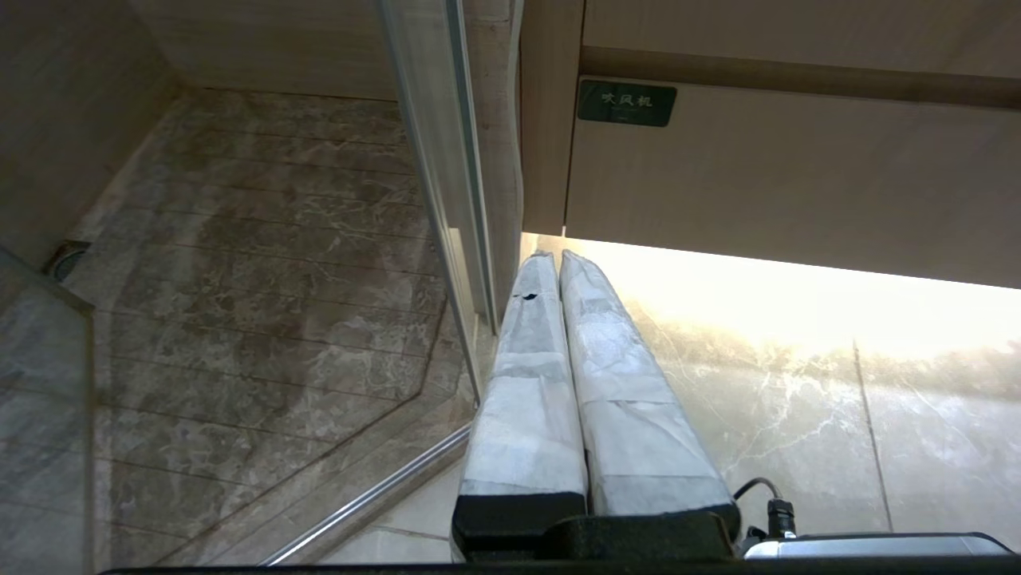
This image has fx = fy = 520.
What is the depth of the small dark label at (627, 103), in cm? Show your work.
Actual span ≈ 9.2 cm
Edges: (579, 99), (671, 107)
Span in pixels = √((671 − 579)² + (107 − 99)²) = 92 px
Depth = focal length × actual span / span in pixels = 520 × 9.2 / 92 = 52.0 cm
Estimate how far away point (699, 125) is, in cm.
52.8
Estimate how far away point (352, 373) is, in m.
0.799
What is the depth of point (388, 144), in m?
1.075
